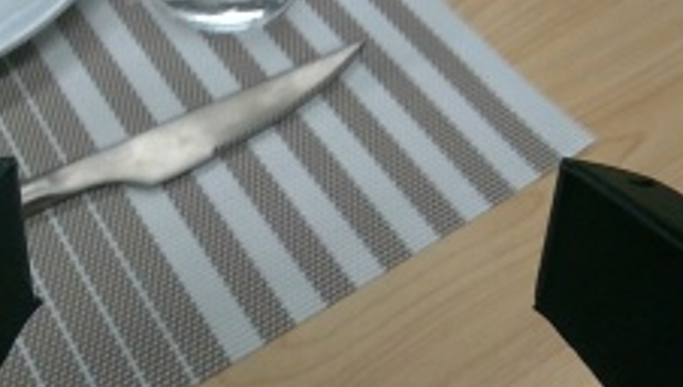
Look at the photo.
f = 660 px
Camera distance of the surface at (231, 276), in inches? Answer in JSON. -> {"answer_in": 8.0}
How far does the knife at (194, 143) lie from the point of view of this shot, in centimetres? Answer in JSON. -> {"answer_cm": 22.2}
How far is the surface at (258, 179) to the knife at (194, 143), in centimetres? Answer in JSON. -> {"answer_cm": 2.5}
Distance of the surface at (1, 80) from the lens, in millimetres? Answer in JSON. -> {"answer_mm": 229}
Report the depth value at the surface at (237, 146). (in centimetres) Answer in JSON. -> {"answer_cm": 22.9}
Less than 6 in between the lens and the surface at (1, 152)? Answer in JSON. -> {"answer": false}
